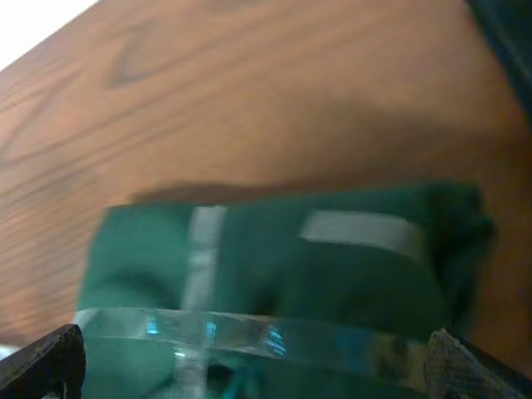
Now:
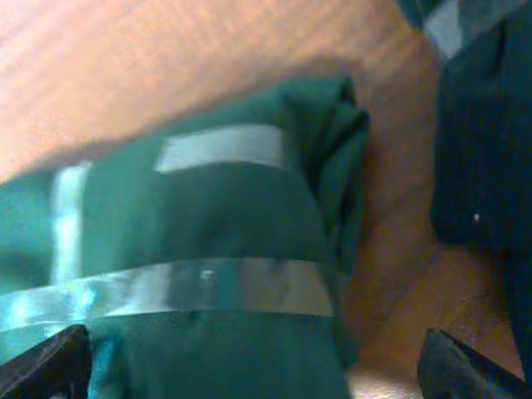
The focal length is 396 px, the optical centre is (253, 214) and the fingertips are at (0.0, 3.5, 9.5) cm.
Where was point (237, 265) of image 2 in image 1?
[369, 336]
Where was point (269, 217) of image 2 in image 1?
[401, 300]
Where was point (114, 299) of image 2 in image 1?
[247, 339]
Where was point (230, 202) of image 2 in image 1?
[367, 280]
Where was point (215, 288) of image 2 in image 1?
[347, 352]
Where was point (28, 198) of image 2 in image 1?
[164, 226]
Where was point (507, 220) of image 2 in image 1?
out of view
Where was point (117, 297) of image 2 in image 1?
[250, 337]
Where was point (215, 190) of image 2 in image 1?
[355, 267]
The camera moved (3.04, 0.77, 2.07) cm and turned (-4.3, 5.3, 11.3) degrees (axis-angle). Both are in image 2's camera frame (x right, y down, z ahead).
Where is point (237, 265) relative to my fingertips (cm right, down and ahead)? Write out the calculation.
Same point in image 1: (369, 336)
Lens distortion: small
Without the rotation = (369, 336) rotated by (4.3, -5.3, -11.3) degrees = (346, 281)
Shift in x = 346 - 237 = 109 px
Pixels from centre = 346 - 253 = 93 px
Depth = (focal length · move right - pixels from centre · move ahead) / shift = (396 · 3.04 - 93 · 2.07) / 109 = (1203.84 - 192.51) / 109 = 1011.33 / 109 = 9.3 cm
Right of the camera = (x - centre x) · depth / focal length = (237 - 253) · 9.3 / 396 = -0.4 cm
Down from the camera = (y - centre y) · depth / focal length = (265 - 214) · 9.3 / 396 = 1.2 cm
Offset = (right, down, depth) - fingertips = (-0.4, 1.2, 9.3) - (0.0, 3.5, 9.5) = (-0.4, -2.3, -0.2) cm
Would closing now pinch that exact spot? no
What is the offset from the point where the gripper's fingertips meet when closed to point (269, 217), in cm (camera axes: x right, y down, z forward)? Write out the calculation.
Same point in image 1: (401, 300)
Lens distortion: small
Without the rotation = (401, 300) rotated by (4.3, -5.3, -11.3) degrees = (370, 242)
Shift in x = 370 - 269 = 101 px
Pixels from centre = 370 - 253 = 117 px
Depth = (focal length · move right - pixels from centre · move ahead) / shift = (396 · 3.04 - 117 · 2.07) / 101 = (1203.84 - 242.19) / 101 = 961.65 / 101 = 9.5 cm
Right of the camera = (x - centre x) · depth / focal length = (269 - 253) · 9.5 / 396 = 0.4 cm
Down from the camera = (y - centre y) · depth / focal length = (217 - 214) · 9.5 / 396 = 0.1 cm
Offset = (right, down, depth) - fingertips = (0.4, 0.1, 9.5) - (0.0, 3.5, 9.5) = (0.4, -3.4, 0.0) cm
Would closing now pinch that exact spot? no
